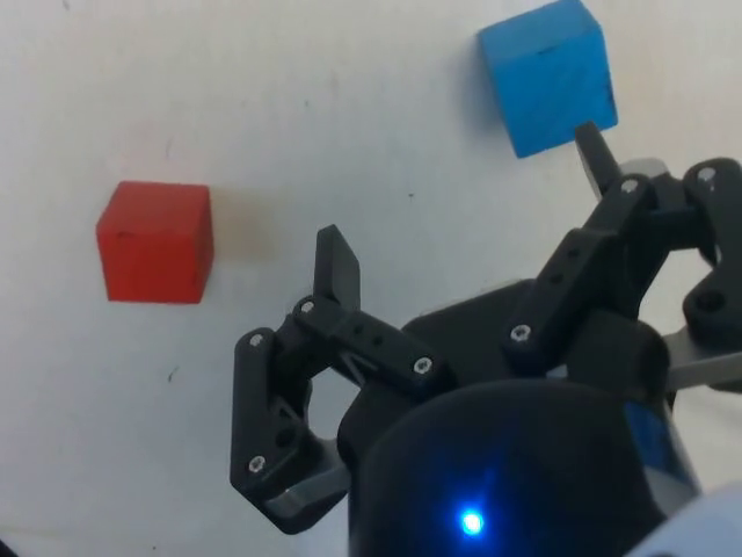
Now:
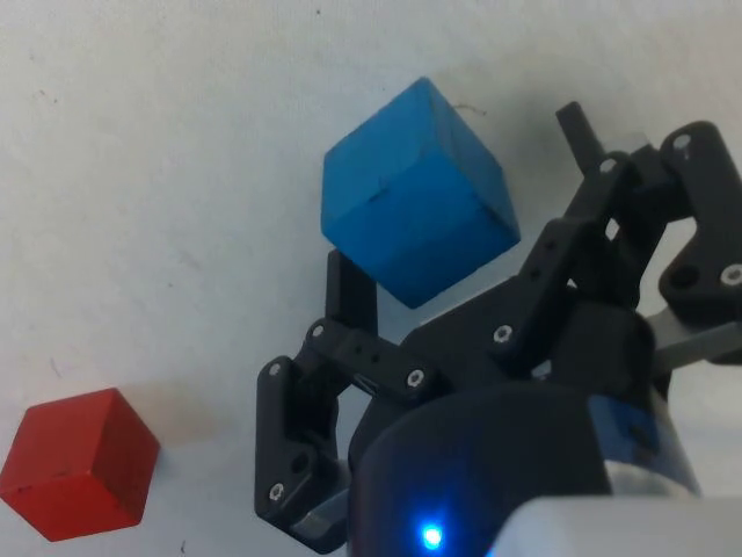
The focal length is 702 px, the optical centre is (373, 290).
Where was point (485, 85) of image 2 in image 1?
[610, 17]
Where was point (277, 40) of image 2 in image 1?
out of view
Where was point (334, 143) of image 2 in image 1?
[489, 23]
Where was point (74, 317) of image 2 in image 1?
[212, 106]
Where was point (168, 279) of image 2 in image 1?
[307, 97]
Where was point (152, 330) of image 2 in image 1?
[268, 140]
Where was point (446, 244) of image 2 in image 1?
[571, 108]
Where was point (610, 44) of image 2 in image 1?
[699, 19]
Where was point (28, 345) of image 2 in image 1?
[157, 119]
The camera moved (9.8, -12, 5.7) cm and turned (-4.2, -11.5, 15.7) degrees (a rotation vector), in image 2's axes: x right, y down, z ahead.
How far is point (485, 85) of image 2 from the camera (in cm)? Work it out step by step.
In image 1: (610, 17)
Lens distortion: small
With the camera's turn undone = (610, 17) rotated by (4.2, 11.5, -15.7) degrees = (687, -152)
Disparity in y = -152 - 85 = -237 px
Pixels from centre = -152 - 290 = -442 px
Depth = (focal length · move down - pixels from centre · move ahead) / disparity = (702 · (-12) - (-442) · 5.7) / (-237) = (-8424 - (-2519.4)) / (-237) = -5904.6 / (-237) = 24.9 cm
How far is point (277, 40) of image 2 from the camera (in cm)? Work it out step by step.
In image 1: out of view, so can't triangulate
Depth ≈ 24.3 cm
